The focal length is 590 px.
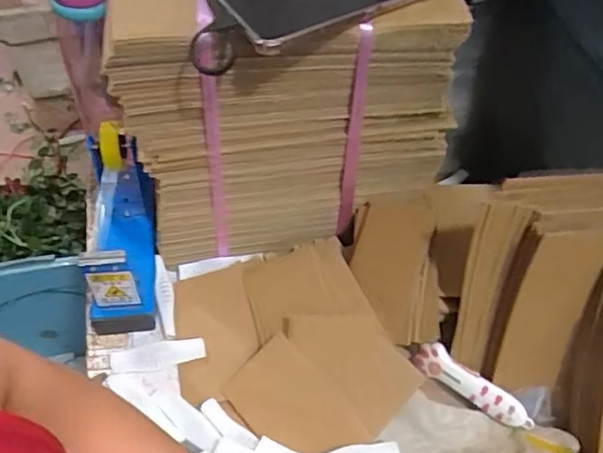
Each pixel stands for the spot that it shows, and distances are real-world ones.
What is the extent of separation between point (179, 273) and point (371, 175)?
24.7 centimetres

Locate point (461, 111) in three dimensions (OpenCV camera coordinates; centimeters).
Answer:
(18.4, -13.2, 67.3)

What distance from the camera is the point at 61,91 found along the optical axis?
252.4cm

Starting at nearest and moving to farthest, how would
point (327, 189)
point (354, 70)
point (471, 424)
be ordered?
point (354, 70) → point (471, 424) → point (327, 189)

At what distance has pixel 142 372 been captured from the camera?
589 mm

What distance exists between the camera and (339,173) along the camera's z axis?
0.600m

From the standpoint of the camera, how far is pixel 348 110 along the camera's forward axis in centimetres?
53.4

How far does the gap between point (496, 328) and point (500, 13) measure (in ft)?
1.012

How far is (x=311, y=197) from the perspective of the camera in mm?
619

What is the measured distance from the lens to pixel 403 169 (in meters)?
0.610

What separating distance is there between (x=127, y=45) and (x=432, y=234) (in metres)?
0.318

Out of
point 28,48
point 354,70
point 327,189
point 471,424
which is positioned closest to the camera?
point 354,70

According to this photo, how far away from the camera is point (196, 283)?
650 millimetres

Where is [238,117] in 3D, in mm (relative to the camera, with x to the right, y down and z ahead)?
(-56, -98, 524)

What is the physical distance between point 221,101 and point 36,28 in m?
2.169

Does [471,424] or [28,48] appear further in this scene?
[28,48]

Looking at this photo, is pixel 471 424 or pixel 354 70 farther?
pixel 471 424

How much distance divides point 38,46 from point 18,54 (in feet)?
0.494

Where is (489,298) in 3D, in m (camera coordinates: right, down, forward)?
(0.166, 0.063, 0.518)

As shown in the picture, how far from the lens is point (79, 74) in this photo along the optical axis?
80.1 cm

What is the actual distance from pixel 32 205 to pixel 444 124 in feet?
5.401

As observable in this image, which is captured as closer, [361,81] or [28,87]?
[361,81]

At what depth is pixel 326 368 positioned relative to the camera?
55.2 cm
